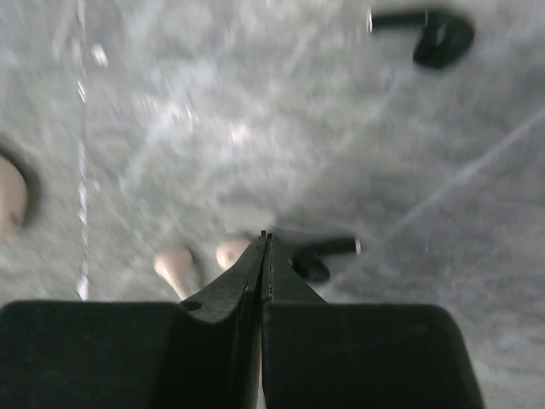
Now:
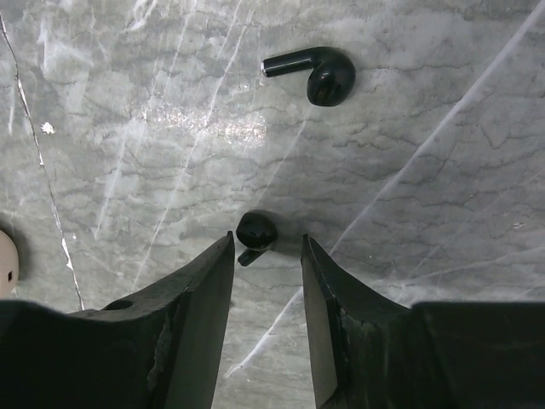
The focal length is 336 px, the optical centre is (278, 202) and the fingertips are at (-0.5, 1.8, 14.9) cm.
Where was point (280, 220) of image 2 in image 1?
[339, 195]
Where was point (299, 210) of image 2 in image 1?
[362, 187]
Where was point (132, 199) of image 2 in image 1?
[176, 151]
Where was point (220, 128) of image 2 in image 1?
[299, 83]
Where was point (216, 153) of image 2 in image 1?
[287, 111]
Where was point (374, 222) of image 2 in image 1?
[440, 211]
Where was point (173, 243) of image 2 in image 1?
[210, 206]
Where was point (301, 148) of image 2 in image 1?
[383, 118]
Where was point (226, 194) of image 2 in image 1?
[285, 159]
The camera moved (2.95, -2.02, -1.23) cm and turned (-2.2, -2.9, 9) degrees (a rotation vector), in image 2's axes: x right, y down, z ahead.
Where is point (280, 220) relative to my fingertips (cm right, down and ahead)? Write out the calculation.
In image 1: (339, 195)
Lens distortion: small
With the camera's turn undone = (339, 195) rotated by (2.2, 2.9, -9) degrees = (354, 171)
Disparity in x = 354 - 280 = 74 px
Pixels from centre = 354 - 278 = 76 px
Depth = (focal length * move right - pixels from centre * move ahead) / disparity = (336 * 2.95 - 76 * (-1.23)) / 74 = (991.2 - (-93.48)) / 74 = 1084.68 / 74 = 14.7 cm
Right of the camera = (x - centre x) * depth / focal length = (280 - 278) * 14.7 / 336 = 0.1 cm
Down from the camera = (y - centre y) * depth / focal length = (220 - 202) * 14.7 / 336 = 0.8 cm
Offset = (right, down, depth) - fingertips = (0.1, 0.8, 14.7) - (-0.5, 1.8, 14.9) = (0.6, -1.0, -0.2) cm
Is that point where the fingertips would close? maybe
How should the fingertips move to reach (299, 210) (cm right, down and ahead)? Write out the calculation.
In image 1: (362, 187)
Lens distortion: small
With the camera's turn undone = (362, 187) rotated by (2.2, 2.9, -9) degrees = (376, 159)
Disparity in x = 376 - 299 = 77 px
Pixels from centre = 376 - 278 = 98 px
Depth = (focal length * move right - pixels from centre * move ahead) / disparity = (336 * 2.95 - 98 * (-1.23)) / 77 = (991.2 - (-120.54)) / 77 = 1111.74 / 77 = 14.4 cm
Right of the camera = (x - centre x) * depth / focal length = (299 - 278) * 14.4 / 336 = 0.9 cm
Down from the camera = (y - centre y) * depth / focal length = (210 - 202) * 14.4 / 336 = 0.3 cm
Offset = (right, down, depth) - fingertips = (0.9, 0.3, 14.4) - (-0.5, 1.8, 14.9) = (1.4, -1.5, -0.5) cm
Is that point where the fingertips would close? maybe
